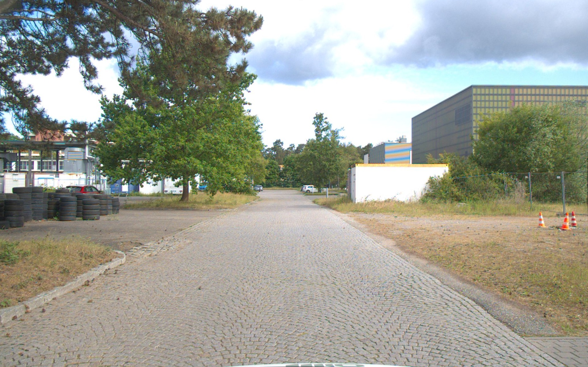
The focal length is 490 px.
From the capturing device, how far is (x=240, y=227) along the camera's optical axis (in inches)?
713

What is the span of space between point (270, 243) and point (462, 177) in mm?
23299

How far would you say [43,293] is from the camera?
22.4 ft

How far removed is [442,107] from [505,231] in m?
42.3

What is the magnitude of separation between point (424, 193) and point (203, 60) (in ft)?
74.3

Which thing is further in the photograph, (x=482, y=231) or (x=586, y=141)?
(x=586, y=141)

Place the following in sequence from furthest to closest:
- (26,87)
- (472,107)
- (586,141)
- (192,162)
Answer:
(472,107)
(586,141)
(192,162)
(26,87)

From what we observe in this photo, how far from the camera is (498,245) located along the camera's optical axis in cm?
1237

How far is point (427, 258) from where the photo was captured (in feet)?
34.1

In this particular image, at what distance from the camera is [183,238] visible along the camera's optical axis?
1428cm

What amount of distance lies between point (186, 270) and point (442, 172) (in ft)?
85.3

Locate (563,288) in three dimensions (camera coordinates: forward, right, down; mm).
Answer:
(7389, 3946, 1538)

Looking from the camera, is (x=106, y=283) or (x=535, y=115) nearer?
(x=106, y=283)

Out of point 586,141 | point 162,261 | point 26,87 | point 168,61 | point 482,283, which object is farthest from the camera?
point 586,141

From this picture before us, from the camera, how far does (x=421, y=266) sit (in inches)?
367

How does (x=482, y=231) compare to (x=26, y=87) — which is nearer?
(x=26, y=87)

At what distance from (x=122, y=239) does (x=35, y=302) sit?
6378 millimetres

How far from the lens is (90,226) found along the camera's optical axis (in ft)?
57.5

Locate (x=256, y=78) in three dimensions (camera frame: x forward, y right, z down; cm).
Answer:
(3365, -287, -663)

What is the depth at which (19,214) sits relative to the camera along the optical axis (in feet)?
56.7

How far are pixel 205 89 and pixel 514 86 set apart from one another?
4106cm

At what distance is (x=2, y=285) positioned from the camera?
672 centimetres

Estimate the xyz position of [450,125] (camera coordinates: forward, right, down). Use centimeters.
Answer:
(5286, 1624, -562)
